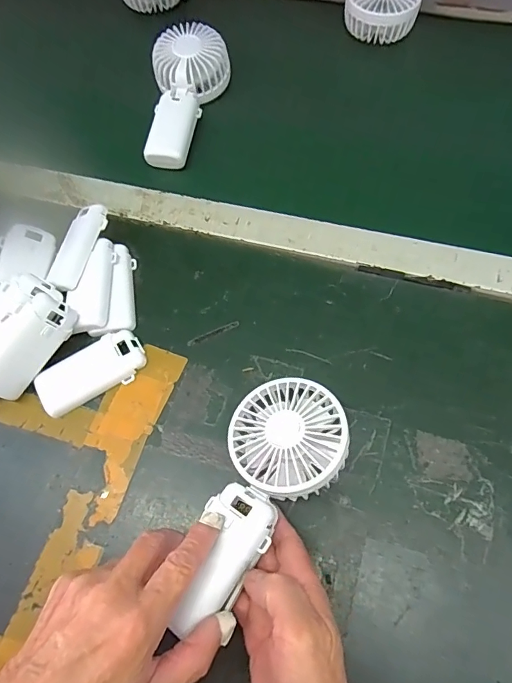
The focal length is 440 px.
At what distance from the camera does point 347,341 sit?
40.1 centimetres

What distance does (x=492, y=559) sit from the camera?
1.074 feet

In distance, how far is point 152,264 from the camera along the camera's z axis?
0.441 metres

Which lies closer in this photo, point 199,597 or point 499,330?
point 199,597

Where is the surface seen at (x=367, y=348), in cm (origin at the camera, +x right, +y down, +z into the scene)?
(10.1, 0.6, 39.7)

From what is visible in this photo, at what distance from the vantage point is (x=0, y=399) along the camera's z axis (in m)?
0.385

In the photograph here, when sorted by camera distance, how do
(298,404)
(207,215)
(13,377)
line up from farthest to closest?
(207,215) → (13,377) → (298,404)

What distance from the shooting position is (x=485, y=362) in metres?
0.386

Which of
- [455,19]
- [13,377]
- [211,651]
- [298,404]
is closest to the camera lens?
[211,651]

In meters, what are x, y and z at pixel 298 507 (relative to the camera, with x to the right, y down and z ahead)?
(0.034, 0.130, 0.345)

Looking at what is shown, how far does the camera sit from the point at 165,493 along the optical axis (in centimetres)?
35.4

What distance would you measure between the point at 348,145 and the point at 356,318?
381mm

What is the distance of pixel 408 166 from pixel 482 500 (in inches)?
19.93

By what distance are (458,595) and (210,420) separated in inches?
8.97

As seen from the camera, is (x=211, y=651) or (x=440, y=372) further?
(x=440, y=372)

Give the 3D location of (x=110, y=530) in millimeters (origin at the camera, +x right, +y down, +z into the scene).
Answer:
(-114, 148, 344)

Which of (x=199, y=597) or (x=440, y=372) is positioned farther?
(x=440, y=372)

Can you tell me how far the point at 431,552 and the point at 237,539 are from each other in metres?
0.154

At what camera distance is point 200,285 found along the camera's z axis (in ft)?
1.407

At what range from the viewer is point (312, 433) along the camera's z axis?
31.7cm

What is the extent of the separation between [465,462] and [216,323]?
243mm

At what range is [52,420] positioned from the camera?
0.379 metres

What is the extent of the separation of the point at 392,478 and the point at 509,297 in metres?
0.204
